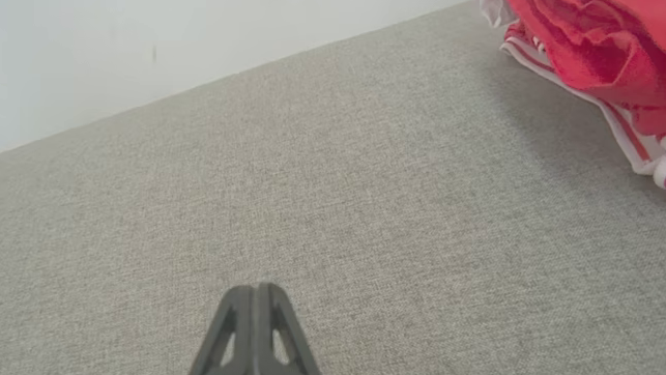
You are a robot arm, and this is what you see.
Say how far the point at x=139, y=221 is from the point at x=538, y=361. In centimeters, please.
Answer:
I'd say 20.0 cm.
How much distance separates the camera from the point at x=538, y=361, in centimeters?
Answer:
About 16.1 cm.
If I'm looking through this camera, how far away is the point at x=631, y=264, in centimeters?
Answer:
Somewhere near 18.4 cm.
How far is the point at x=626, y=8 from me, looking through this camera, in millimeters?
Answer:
Maybe 183 mm.
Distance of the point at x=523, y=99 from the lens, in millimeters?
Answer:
About 280 mm.
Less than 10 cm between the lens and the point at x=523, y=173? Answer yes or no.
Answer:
No.
